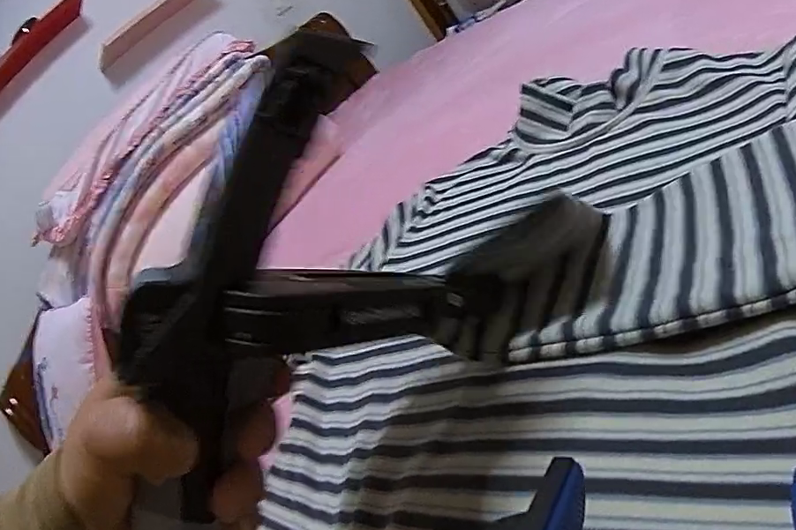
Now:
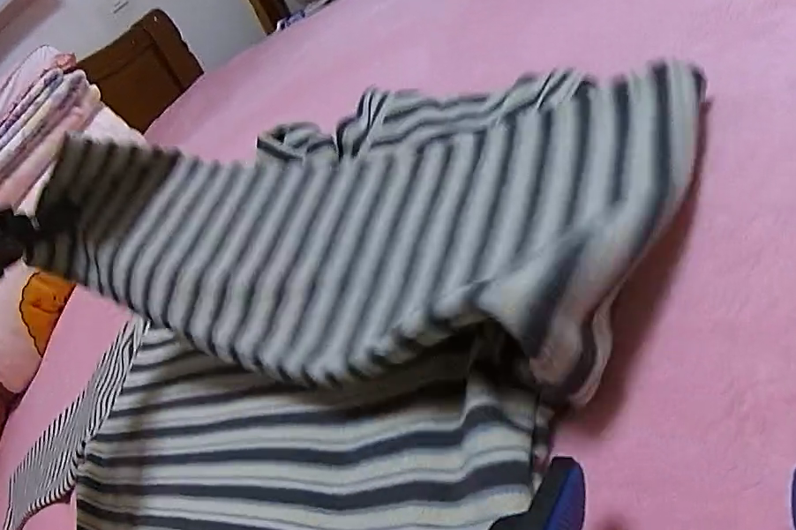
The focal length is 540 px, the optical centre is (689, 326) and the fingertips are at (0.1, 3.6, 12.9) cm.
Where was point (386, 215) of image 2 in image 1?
[697, 149]
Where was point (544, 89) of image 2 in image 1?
out of view
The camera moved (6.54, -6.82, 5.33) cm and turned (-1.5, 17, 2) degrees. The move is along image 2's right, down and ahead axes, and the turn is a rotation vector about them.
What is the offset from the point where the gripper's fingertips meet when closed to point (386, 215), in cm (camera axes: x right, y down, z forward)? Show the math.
Same point in image 1: (697, 149)
Lens distortion: too large to triangulate
Depth ≈ 22.1 cm
Right of the camera ≈ -14.3 cm
Down from the camera ≈ -5.2 cm
From the fingertips = (right, down, depth) - fingertips = (-14.3, -5.2, 22.1) - (0.1, 3.6, 12.9) = (-14.4, -8.8, 9.2) cm
Between the fingers? no
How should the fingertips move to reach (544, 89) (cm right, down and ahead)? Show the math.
Same point in image 1: out of view, so can't triangulate
Depth ≈ 26.3 cm
Right of the camera ≈ -7.8 cm
Down from the camera ≈ -12.8 cm
From the fingertips = (right, down, depth) - fingertips = (-7.8, -12.8, 26.3) - (0.1, 3.6, 12.9) = (-7.9, -16.4, 13.4) cm
Between the fingers? no
